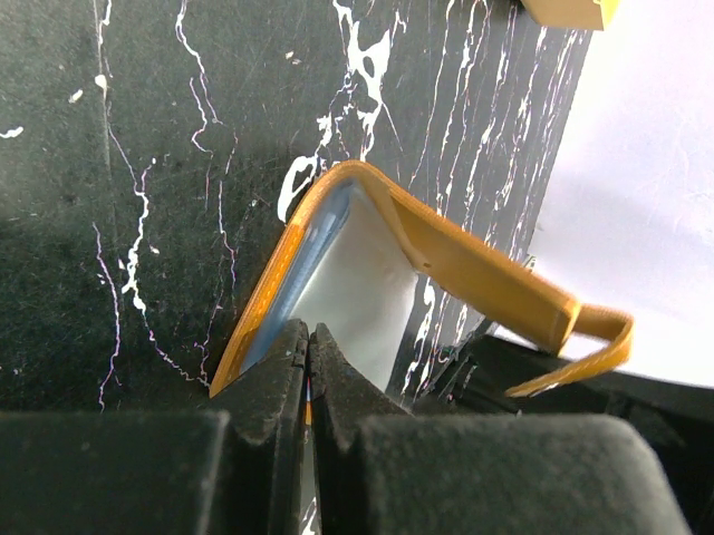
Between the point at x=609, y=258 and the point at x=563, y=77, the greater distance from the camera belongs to the point at x=609, y=258.
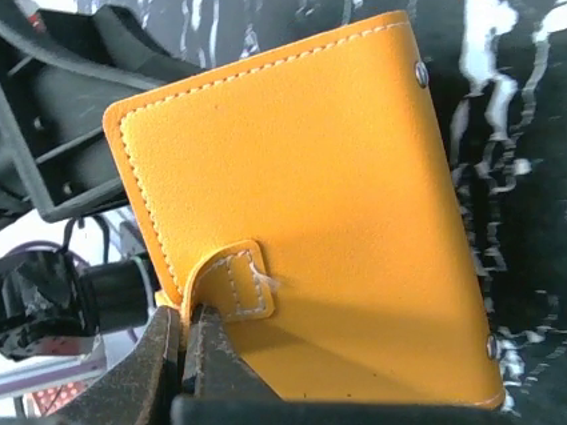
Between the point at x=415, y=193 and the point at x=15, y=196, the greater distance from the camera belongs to the point at x=15, y=196.
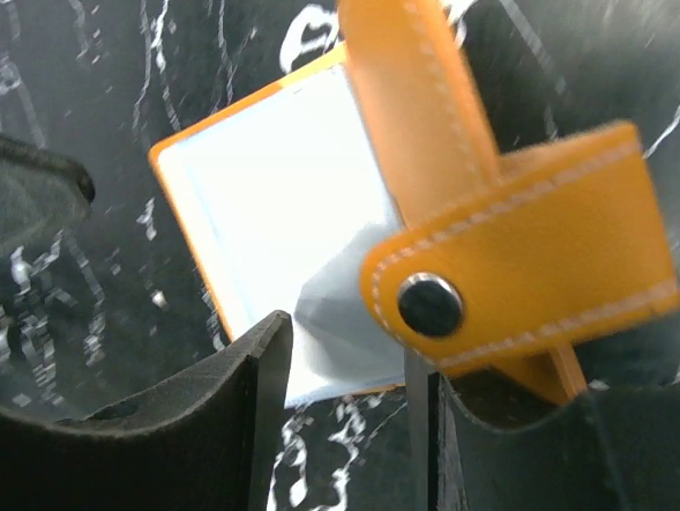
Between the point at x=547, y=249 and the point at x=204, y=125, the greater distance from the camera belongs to the point at x=204, y=125.
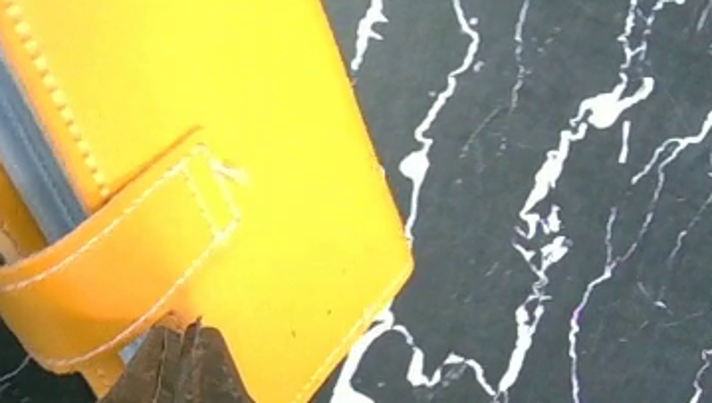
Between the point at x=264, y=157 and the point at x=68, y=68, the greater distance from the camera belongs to the point at x=264, y=157.
